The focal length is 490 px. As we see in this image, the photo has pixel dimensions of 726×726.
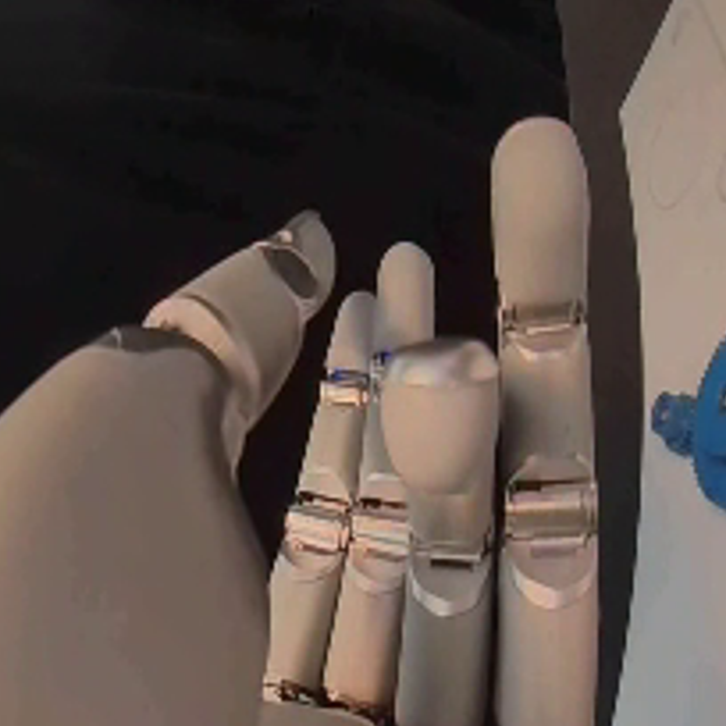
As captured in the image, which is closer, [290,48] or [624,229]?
[624,229]

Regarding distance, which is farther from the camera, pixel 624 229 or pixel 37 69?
pixel 37 69

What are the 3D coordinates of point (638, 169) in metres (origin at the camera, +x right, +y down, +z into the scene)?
(0.195, -0.107, 0.313)

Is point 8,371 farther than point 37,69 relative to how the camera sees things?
No

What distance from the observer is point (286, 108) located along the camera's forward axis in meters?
0.823

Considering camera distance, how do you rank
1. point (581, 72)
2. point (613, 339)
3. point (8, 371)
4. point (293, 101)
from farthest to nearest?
point (293, 101) > point (8, 371) > point (581, 72) > point (613, 339)

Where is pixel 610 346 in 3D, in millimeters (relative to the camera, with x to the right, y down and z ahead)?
(168, -11, 316)

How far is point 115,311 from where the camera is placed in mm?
660

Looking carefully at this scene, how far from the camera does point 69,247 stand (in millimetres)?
690

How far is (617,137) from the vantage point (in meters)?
0.355

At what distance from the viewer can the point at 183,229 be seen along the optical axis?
719 mm

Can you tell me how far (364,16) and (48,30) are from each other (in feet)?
2.362

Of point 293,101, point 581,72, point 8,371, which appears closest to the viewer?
point 581,72

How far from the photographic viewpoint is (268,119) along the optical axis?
0.811 metres

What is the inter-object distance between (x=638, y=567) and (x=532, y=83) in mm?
888

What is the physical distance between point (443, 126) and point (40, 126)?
0.762 m

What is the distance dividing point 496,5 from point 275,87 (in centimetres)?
54.2

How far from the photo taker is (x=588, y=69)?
0.428m

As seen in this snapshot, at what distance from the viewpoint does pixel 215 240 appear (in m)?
0.719

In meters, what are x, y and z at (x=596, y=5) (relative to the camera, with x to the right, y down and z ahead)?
(0.244, -0.278, 0.424)

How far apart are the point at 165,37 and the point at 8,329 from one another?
58.3 centimetres

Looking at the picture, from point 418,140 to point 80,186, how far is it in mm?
590

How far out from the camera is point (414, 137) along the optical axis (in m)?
0.828
